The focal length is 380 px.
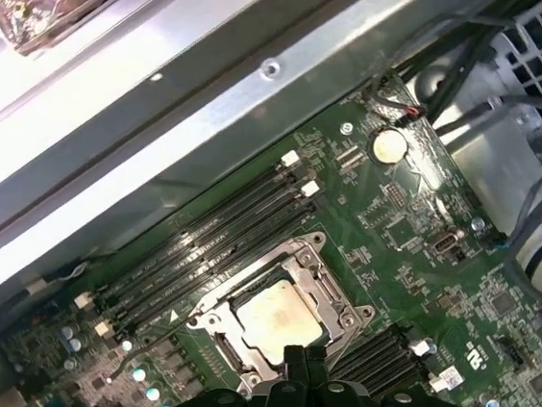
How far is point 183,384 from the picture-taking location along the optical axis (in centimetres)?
23.8

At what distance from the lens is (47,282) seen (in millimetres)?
202

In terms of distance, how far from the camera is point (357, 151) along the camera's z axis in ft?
0.765

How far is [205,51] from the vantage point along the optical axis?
0.280 feet

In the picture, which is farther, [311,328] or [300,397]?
[311,328]

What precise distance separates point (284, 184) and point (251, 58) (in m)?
0.146

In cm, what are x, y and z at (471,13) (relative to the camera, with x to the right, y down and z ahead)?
(11.5, -10.9, 21.8)

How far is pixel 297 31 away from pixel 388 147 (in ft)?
0.510

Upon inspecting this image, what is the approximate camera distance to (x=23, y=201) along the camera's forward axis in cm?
8.8

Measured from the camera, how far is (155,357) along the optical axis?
240 millimetres

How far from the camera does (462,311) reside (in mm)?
234

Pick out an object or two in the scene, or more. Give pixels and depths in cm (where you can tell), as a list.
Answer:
- cpu cover (313, 280): 22.9 cm
- thin wire locking lever (153, 342)

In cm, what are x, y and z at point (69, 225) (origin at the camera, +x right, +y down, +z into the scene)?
(-4.7, 0.5, 8.9)

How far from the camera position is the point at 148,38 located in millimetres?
262

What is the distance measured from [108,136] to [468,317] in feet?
0.772

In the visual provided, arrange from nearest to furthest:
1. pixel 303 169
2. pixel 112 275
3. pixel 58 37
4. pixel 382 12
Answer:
pixel 382 12 < pixel 303 169 < pixel 112 275 < pixel 58 37

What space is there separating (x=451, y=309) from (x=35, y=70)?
0.316 m

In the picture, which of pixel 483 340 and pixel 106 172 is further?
pixel 483 340
